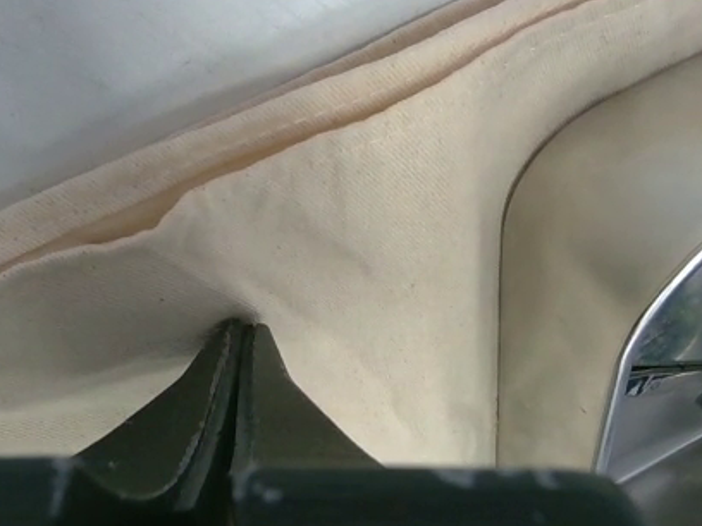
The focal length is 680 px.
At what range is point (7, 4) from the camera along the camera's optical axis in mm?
87

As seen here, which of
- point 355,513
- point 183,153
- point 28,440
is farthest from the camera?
point 28,440

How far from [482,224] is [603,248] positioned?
1.12 inches

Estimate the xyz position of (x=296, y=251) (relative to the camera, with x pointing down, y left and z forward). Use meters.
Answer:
(-0.002, 0.012, 0.143)

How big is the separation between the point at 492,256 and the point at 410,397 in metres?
0.048

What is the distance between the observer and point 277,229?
13.6cm

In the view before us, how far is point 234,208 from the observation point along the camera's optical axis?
12.7 cm

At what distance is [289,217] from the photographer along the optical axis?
136mm

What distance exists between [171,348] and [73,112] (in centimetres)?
5.9

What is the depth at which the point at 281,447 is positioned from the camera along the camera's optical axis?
3.12 inches

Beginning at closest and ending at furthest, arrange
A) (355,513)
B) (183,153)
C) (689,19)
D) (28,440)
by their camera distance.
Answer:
(355,513)
(183,153)
(28,440)
(689,19)

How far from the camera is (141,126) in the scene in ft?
0.353

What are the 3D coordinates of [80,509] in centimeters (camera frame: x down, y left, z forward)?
(1.3, 1.4, 3.4)

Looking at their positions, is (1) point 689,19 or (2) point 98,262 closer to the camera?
(2) point 98,262

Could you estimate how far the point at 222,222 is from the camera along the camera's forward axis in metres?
0.127

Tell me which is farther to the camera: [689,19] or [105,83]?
[689,19]

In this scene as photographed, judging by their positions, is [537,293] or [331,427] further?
[537,293]

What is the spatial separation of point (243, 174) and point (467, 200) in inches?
2.28

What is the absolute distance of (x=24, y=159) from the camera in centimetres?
10.1

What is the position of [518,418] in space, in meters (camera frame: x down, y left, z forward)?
(0.045, -0.048, 0.202)

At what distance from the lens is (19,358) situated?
0.409 feet

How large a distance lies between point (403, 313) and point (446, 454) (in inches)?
2.50

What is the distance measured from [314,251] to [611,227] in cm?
6.2
